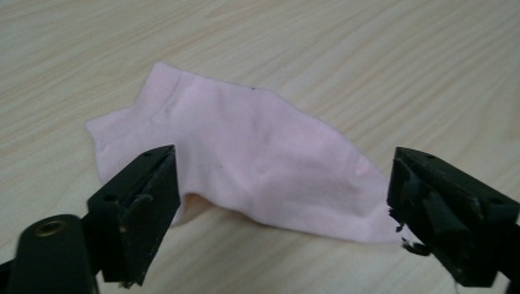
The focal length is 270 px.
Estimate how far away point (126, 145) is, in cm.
15.9
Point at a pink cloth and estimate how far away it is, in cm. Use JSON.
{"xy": [267, 162], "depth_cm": 16.1}
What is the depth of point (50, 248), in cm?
5.5
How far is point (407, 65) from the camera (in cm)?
19.2
